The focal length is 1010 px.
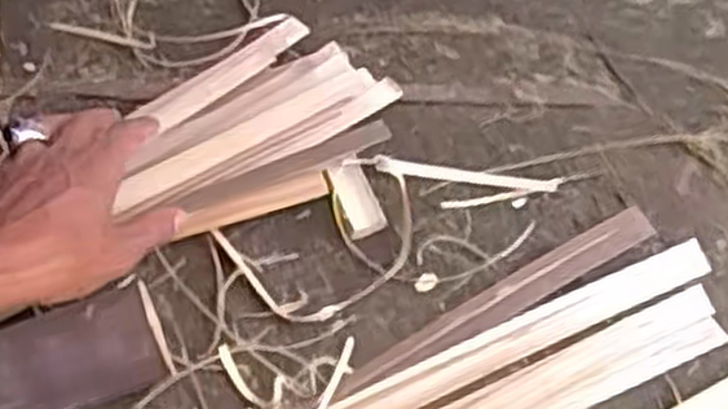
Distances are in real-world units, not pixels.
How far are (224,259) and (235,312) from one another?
0.044 m

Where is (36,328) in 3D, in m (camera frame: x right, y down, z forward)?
(-0.192, 0.072, 0.604)

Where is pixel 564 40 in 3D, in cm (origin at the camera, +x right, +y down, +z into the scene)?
(15.3, -12.5, 76.3)

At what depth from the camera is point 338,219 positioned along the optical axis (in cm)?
68.2

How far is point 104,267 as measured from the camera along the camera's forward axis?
1.753 ft

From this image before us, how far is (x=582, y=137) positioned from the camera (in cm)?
71.1

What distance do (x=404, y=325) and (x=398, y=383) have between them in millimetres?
40

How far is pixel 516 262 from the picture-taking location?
0.660 metres

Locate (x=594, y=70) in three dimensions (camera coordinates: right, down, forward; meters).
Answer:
(0.171, -0.099, 0.743)

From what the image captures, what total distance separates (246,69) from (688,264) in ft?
1.108

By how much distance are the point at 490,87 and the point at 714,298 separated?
0.224 meters

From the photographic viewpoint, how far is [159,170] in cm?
69.3

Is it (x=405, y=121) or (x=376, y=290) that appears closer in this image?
(x=376, y=290)

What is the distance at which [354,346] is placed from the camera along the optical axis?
2.077 ft

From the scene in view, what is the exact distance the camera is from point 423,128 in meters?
0.724

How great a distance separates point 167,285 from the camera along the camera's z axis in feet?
2.211

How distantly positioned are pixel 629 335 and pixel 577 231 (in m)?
0.084

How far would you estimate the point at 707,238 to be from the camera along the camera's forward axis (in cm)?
65.2

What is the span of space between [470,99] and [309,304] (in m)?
0.203
